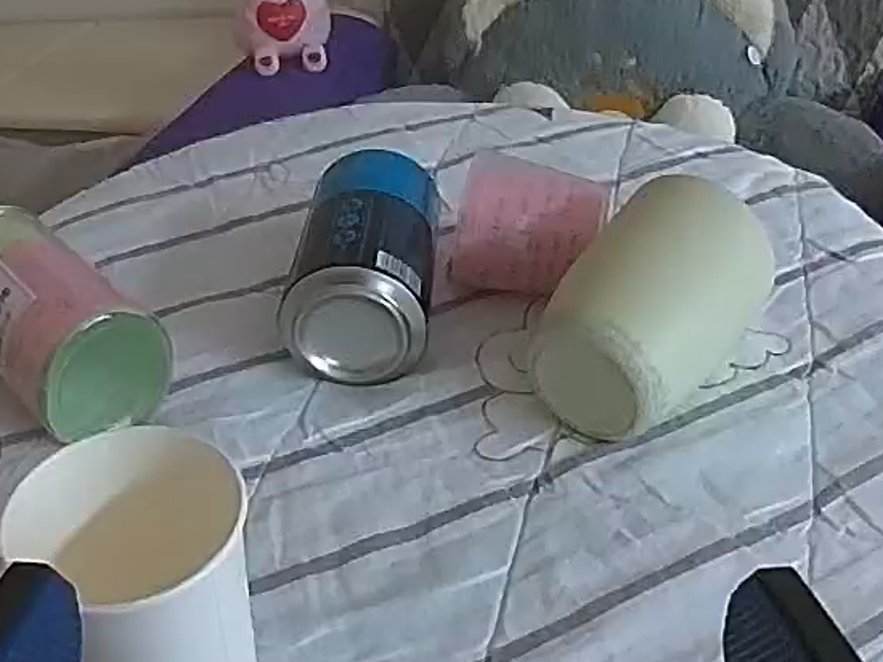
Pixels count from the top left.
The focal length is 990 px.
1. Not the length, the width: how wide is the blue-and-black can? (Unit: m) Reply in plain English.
Somewhere near 0.059 m.
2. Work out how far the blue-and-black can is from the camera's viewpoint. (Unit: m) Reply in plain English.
It's roughly 0.409 m from the lens.
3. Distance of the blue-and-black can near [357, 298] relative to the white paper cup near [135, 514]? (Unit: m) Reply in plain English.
Straight line: 0.154 m.
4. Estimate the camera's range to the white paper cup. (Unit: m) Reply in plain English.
The white paper cup sits about 0.284 m away.
